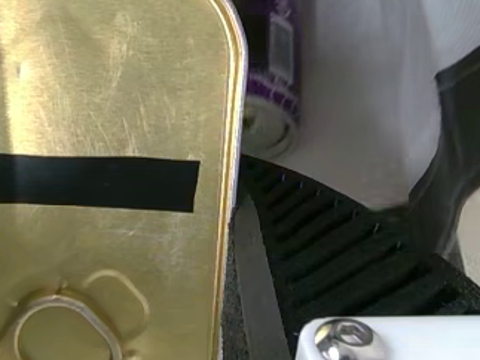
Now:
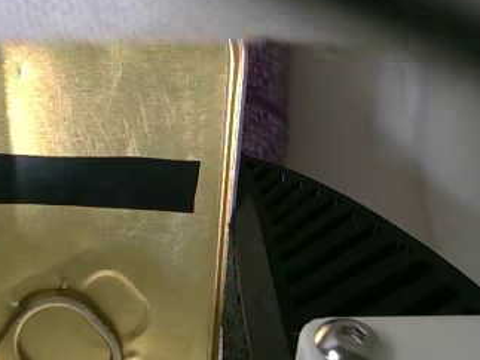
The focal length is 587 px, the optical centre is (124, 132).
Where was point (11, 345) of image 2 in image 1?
moved
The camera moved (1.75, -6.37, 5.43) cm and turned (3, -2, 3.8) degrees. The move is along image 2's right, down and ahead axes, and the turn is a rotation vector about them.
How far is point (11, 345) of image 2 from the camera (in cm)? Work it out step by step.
Match in image 1: it moved, so can't triangulate
Estimated depth ~ 10.4 cm
